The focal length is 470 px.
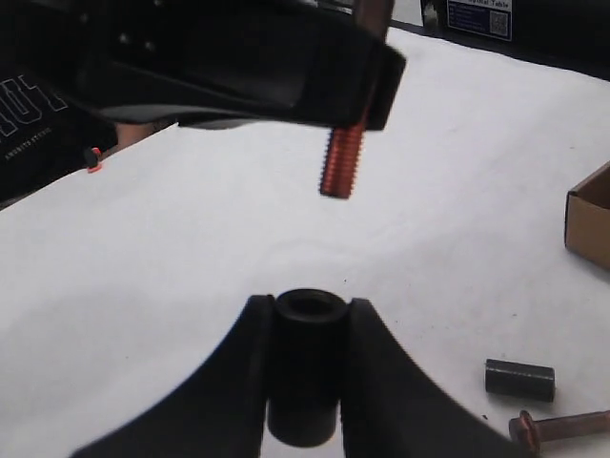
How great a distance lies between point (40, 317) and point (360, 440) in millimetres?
417

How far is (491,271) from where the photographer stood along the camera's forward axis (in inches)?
12.51

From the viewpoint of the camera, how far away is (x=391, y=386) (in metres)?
0.082

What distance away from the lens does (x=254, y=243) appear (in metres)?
0.410

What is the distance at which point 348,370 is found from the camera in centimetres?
10.9

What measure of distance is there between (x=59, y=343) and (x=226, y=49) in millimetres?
364

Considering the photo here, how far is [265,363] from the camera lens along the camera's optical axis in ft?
0.347

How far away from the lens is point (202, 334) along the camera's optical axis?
1.145 feet

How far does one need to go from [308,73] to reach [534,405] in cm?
22.8

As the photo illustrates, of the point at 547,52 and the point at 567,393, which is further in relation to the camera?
the point at 547,52

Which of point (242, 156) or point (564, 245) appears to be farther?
point (242, 156)

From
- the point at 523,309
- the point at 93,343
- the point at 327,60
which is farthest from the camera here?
the point at 93,343

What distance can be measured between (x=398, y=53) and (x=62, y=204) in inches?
22.20

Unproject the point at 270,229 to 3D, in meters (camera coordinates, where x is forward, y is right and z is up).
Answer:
(0.419, -0.037, -0.019)

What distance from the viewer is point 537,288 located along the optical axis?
298 mm

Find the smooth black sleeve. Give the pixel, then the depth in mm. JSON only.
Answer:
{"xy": [305, 383], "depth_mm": 107}

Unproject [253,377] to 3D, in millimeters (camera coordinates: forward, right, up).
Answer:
(90, -11, -32)

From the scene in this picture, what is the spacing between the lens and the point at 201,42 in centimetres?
11.6
